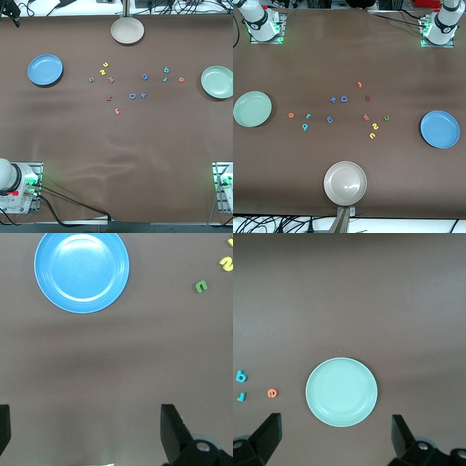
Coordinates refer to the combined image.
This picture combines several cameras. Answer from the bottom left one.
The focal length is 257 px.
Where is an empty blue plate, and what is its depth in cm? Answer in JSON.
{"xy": [82, 265], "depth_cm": 54.8}
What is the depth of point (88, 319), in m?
0.579
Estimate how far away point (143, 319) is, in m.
0.586
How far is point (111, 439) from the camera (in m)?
0.643
